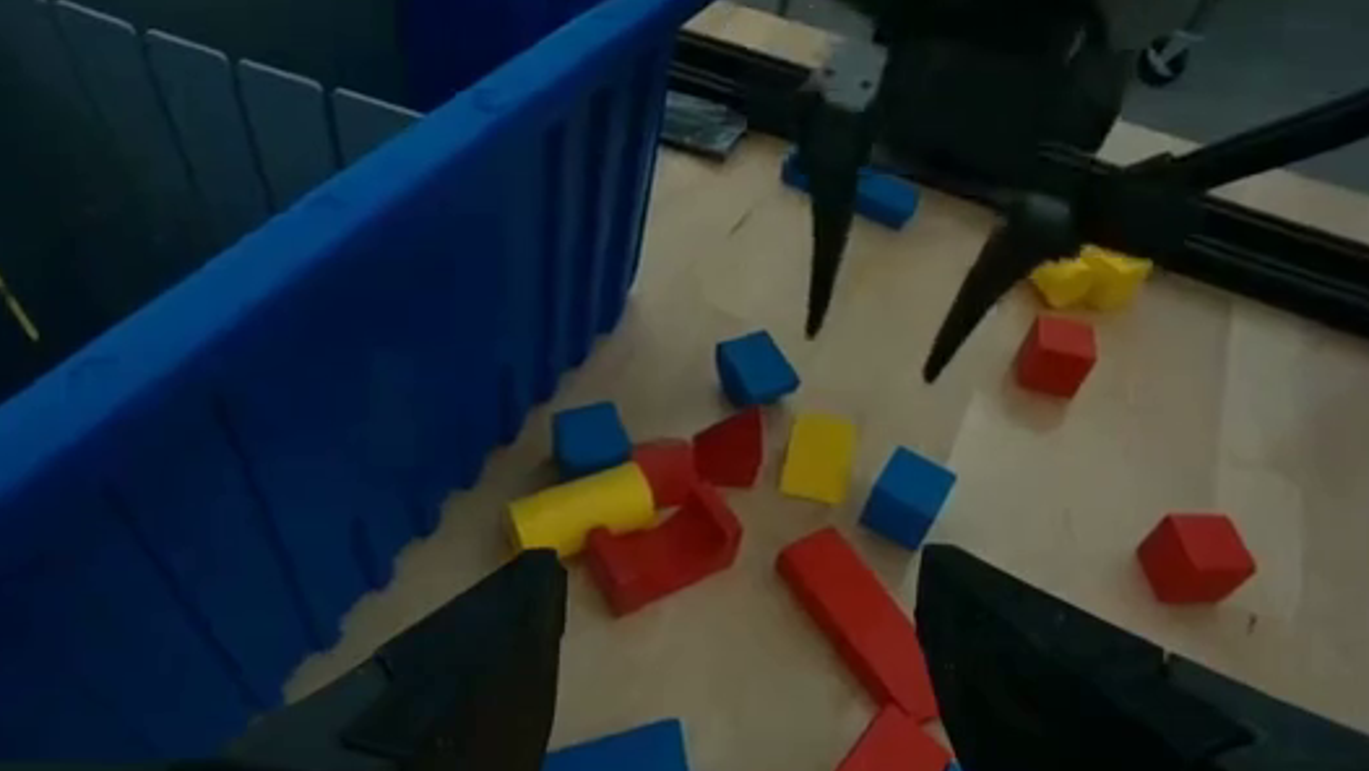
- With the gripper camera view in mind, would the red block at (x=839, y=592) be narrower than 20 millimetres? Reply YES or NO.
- NO
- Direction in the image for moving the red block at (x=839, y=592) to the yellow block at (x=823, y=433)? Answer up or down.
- up
